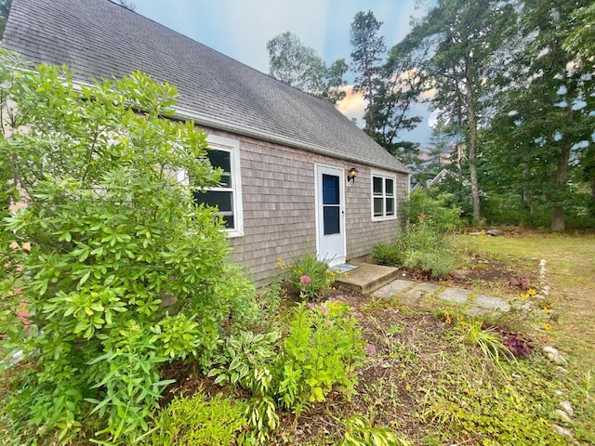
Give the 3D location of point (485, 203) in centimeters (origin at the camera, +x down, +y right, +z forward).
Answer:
(-105, 985, 1323)

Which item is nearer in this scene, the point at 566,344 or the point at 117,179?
the point at 117,179

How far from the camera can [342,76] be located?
55.4ft

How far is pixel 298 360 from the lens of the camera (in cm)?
177

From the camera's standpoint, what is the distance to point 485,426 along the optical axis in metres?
1.70

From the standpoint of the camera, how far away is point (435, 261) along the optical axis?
512 centimetres

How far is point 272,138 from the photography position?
4410mm

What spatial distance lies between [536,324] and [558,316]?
52 cm

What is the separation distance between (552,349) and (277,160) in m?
4.31

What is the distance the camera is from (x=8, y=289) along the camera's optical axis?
1455mm

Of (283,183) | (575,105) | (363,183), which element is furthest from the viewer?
(575,105)

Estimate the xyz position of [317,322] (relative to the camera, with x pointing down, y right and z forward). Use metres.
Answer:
(0.87, 0.17, 2.19)

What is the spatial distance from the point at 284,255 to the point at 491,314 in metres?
3.13

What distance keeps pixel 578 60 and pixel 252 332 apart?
15271 millimetres

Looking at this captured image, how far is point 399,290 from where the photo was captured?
4402 mm

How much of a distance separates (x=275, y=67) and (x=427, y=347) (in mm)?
18461

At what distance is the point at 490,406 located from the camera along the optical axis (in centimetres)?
185

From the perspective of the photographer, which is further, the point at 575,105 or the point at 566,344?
the point at 575,105

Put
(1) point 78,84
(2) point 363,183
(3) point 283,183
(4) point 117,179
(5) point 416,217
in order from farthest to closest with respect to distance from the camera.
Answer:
(5) point 416,217, (2) point 363,183, (3) point 283,183, (1) point 78,84, (4) point 117,179

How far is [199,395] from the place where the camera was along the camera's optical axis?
1.72m

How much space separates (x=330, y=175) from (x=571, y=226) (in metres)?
11.9

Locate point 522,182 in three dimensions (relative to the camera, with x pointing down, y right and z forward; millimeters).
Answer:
(-1836, 10190, 11477)

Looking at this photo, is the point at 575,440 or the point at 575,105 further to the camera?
the point at 575,105
